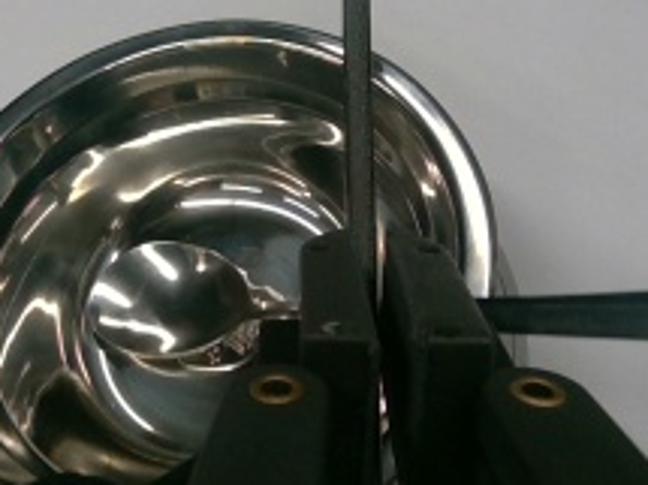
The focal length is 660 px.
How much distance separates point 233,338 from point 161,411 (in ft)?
0.087

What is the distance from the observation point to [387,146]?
16.8 cm

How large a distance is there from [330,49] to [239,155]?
0.041 m

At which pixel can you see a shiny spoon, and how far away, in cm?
(170, 302), 18.4 cm

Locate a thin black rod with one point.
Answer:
[357, 70]

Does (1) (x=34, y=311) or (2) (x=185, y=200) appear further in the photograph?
(2) (x=185, y=200)

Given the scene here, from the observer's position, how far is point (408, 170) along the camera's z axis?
0.163m

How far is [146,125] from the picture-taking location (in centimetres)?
18.7

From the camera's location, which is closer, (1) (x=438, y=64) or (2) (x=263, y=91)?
(2) (x=263, y=91)

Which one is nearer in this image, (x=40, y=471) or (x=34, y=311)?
(x=40, y=471)

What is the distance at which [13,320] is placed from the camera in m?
0.167

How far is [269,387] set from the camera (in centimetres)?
7.2

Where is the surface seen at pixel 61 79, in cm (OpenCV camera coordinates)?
(-7.2, -4.5, 17.6)

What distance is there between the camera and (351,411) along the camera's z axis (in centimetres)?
7.7

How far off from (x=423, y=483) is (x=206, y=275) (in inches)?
4.76

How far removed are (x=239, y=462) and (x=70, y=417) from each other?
0.394 feet

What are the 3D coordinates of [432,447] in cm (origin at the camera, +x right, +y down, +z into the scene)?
(1.2, 2.3, 7.6)

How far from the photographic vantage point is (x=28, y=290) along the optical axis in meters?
0.172

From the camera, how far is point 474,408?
73mm
